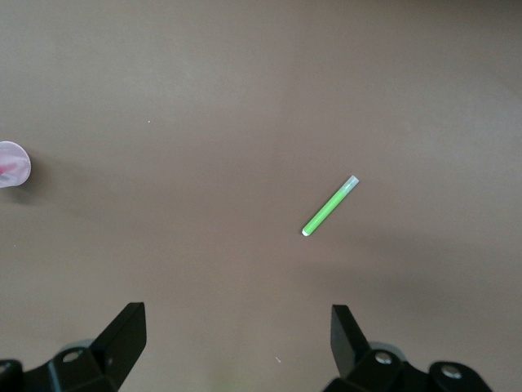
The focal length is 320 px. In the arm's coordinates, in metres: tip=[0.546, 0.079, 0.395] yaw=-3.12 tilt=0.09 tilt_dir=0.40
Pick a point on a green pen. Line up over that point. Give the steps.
Green pen: pixel (336, 199)
Where the gripper would land: (273, 197)
Gap right in the picture: about 0.109 m
Gap up in the picture: about -0.003 m
Picture right, in the arm's axes = (cos(yaw), sin(yaw)) = (cos(-3.12), sin(-3.12)) = (-1.000, -0.022)
Picture up, in the arm's axes = (-sin(yaw), cos(yaw)) = (0.022, -1.000)
Move = gap right * picture right + gap up * picture up = 0.109 * (-1.000, -0.022) + (-0.003) * (0.022, -1.000) = (-0.109, 0.001) m
Target = tip + move = (0.546, 0.079) + (-0.109, 0.001) = (0.437, 0.080) m
Length of the move = sqrt((-0.109)^2 + 0.001^2) = 0.109 m
Lined up already (within 0.02 m)? 0.109 >= 0.02, so no
